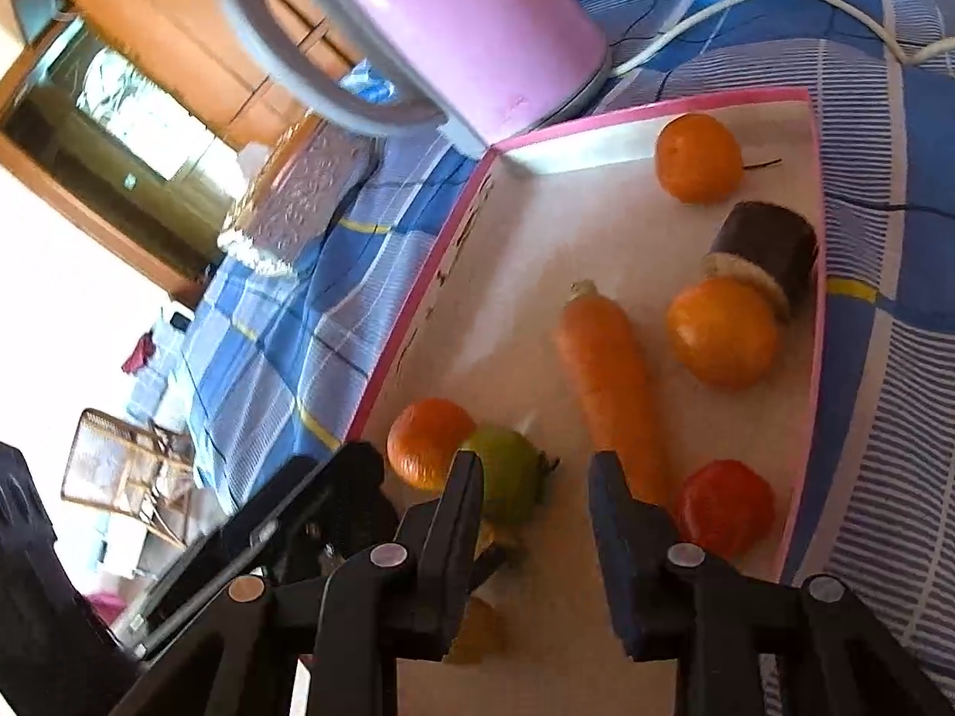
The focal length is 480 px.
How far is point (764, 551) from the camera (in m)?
0.117
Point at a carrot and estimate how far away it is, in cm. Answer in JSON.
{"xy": [605, 368], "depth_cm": 15.8}
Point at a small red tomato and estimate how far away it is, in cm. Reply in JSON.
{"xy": [726, 507], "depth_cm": 11.5}
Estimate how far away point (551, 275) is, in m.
0.229
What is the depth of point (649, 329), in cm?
18.3
